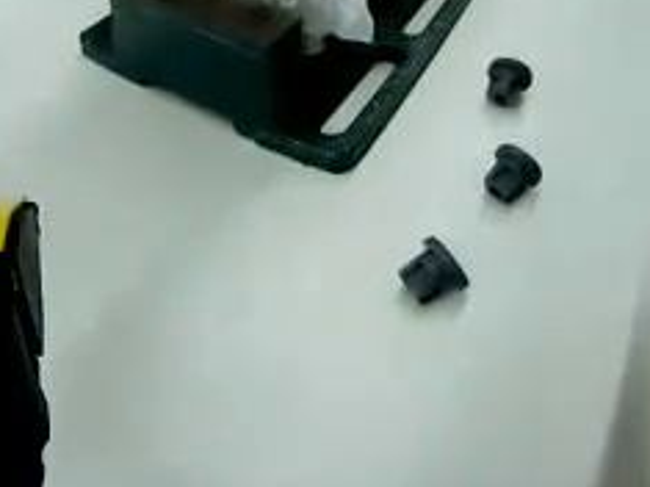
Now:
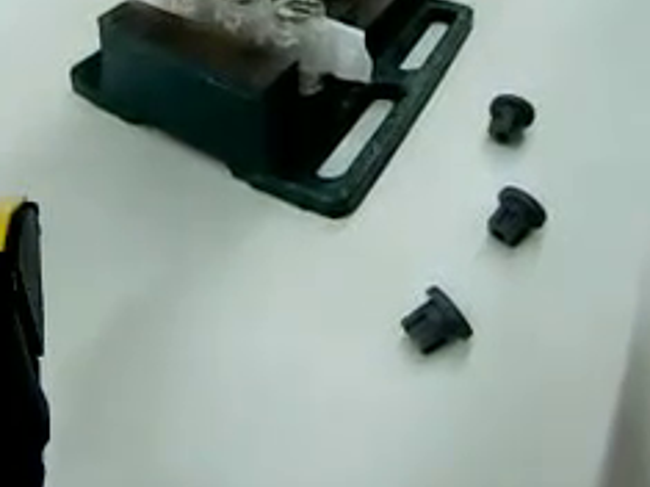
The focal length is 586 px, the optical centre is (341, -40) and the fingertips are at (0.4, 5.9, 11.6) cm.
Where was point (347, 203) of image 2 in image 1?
[349, 159]
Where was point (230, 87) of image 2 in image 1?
[236, 45]
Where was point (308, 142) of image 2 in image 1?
[311, 100]
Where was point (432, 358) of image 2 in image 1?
[429, 308]
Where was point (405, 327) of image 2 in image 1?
[402, 277]
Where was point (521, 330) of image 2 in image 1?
[516, 283]
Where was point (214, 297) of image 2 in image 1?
[218, 250]
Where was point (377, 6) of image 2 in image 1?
out of view
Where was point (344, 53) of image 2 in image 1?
[346, 14]
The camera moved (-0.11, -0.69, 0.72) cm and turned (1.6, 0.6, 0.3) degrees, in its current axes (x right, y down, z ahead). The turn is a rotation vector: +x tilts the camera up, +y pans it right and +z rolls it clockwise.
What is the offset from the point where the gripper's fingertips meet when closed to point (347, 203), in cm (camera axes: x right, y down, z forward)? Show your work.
Same point in image 1: (349, 159)
Lens distortion: too large to triangulate
Estimated depth ≈ 18.0 cm
Right of the camera ≈ 0.2 cm
Down from the camera ≈ 8.0 cm
Offset = (right, down, depth) − fingertips = (0.2, 8.0, 18.0) − (0.4, 5.9, 11.6) = (-0.2, 2.1, 6.4) cm
If I closed now, would that point be between the fingertips? no
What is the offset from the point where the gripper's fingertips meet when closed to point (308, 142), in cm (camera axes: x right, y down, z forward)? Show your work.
Same point in image 1: (311, 100)
Lens distortion: too large to triangulate
Estimated depth ≈ 20.0 cm
Right of the camera ≈ -1.2 cm
Down from the camera ≈ 6.4 cm
Offset = (right, down, depth) − fingertips = (-1.2, 6.4, 20.0) − (0.4, 5.9, 11.6) = (-1.6, 0.5, 8.4) cm
If I closed now, would that point be between the fingertips? no
